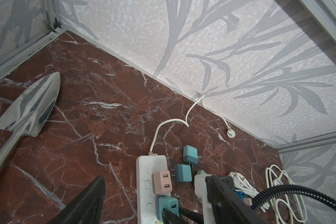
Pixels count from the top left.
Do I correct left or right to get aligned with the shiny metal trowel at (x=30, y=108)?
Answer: Confirmed: left.
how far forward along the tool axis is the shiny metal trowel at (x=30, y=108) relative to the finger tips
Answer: 18.0 cm or so.
